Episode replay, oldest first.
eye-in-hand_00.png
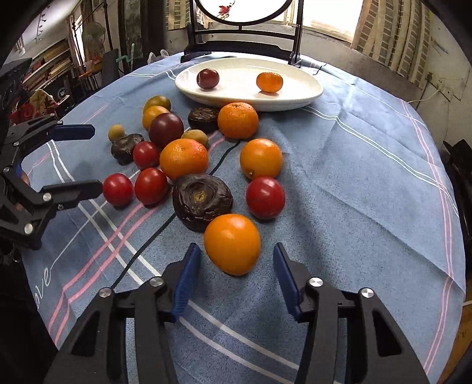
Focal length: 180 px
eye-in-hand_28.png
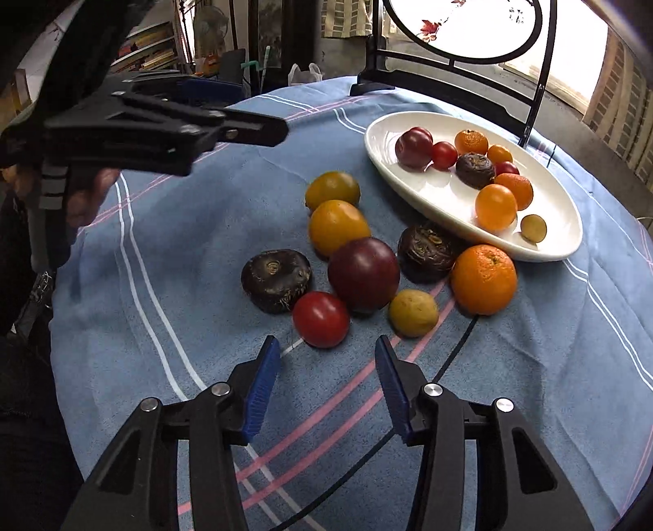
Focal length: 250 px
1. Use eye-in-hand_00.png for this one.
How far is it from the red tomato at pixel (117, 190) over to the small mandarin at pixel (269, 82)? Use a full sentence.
The segment joining the red tomato at pixel (117, 190) and the small mandarin at pixel (269, 82) has a length of 25.5 centimeters.
